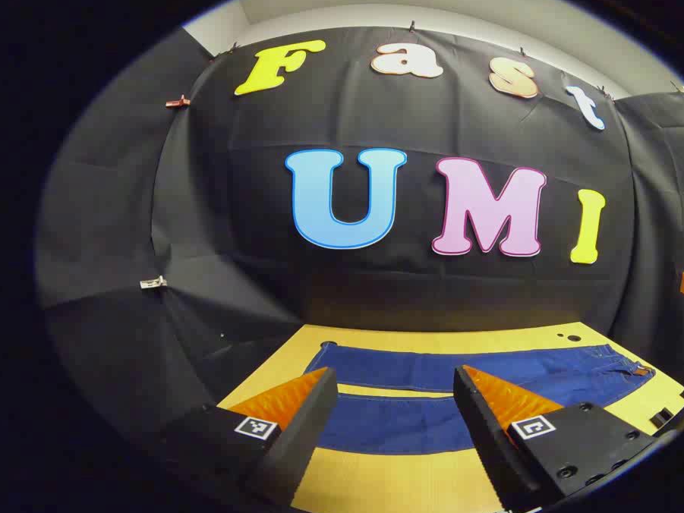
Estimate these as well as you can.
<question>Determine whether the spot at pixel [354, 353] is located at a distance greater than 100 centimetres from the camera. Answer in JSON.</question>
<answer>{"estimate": false}</answer>
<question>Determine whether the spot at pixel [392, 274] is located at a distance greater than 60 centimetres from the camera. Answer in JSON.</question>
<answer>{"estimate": true}</answer>
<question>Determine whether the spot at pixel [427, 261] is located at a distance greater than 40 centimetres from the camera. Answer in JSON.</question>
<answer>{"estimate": true}</answer>
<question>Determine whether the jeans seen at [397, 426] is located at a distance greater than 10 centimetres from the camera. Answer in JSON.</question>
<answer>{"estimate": true}</answer>
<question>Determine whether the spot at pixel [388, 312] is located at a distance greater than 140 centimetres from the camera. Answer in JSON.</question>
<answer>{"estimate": false}</answer>
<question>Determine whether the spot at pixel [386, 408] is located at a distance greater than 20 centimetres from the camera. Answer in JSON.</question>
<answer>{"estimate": true}</answer>
